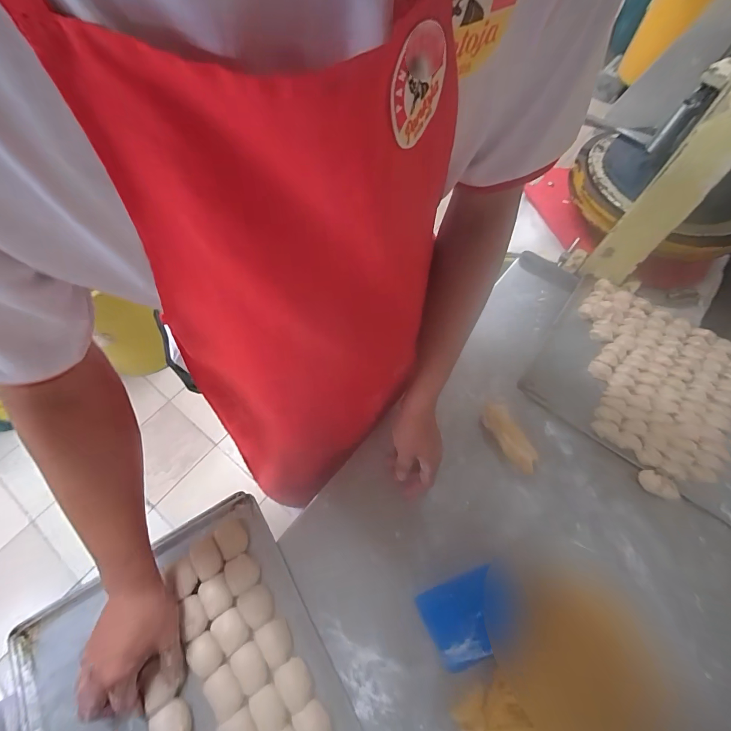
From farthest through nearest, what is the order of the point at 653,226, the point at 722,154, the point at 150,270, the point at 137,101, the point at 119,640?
the point at 653,226 → the point at 722,154 → the point at 119,640 → the point at 150,270 → the point at 137,101

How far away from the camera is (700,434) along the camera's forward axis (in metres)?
0.582

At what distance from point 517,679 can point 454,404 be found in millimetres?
373

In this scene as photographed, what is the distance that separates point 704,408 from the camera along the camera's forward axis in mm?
596

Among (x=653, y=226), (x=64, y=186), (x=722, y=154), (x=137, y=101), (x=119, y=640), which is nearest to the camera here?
(x=137, y=101)

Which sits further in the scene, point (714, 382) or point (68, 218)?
point (714, 382)

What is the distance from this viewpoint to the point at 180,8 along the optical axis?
0.134m

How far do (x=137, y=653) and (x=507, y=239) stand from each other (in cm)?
62.3

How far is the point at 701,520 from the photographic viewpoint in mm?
540

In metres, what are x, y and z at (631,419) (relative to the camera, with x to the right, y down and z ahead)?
(0.458, 0.093, 0.594)

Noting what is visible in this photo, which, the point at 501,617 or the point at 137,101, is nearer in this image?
the point at 137,101

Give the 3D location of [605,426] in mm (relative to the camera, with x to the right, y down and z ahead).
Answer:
(416, 105, 596)

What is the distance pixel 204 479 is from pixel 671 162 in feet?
5.058

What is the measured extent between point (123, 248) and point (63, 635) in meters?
0.540

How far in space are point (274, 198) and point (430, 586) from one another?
523 mm

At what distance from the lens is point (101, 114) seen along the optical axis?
0.151m

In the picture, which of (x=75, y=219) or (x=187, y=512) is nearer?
(x=75, y=219)

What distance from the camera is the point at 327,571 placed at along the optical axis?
0.498 m

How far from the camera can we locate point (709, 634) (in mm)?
473

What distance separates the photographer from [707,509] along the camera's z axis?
551 millimetres

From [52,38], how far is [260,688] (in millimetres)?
598

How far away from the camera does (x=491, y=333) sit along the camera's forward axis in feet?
2.310

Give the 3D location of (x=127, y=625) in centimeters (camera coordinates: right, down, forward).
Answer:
(-26.6, 29.1, 38.5)
